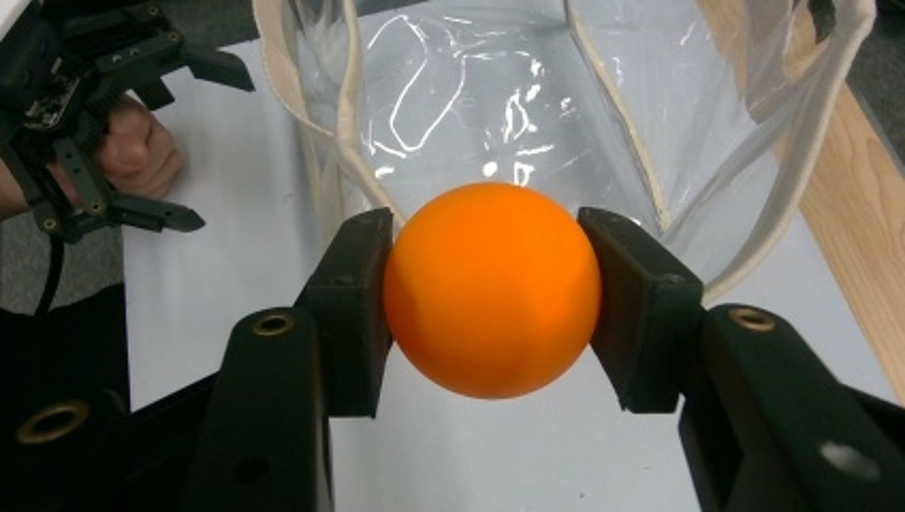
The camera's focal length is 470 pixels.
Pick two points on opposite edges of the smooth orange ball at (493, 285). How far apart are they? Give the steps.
True size ≈ 4.3 cm
Edge pixels: (493, 184), (493, 397)
Size in the image = 397 - 184 = 213 px
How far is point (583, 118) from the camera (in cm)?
36.3
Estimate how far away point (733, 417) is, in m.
0.062
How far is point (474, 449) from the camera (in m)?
0.301
